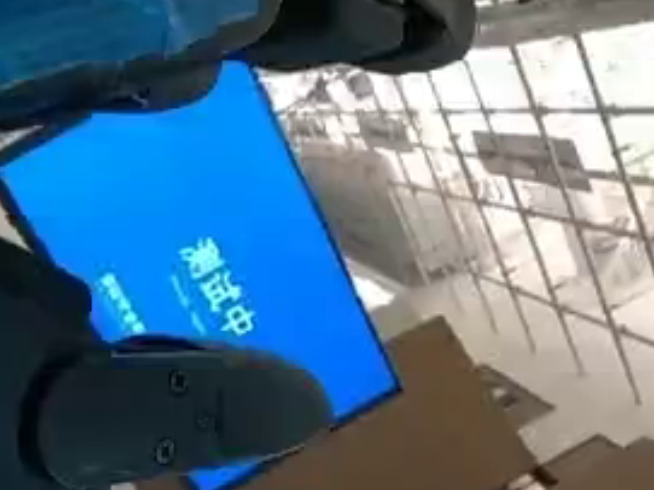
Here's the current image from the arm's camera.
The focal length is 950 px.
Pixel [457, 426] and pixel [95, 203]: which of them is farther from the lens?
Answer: pixel [457, 426]
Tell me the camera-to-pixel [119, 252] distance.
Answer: ~1.087 meters
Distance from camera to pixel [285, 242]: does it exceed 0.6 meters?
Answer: yes
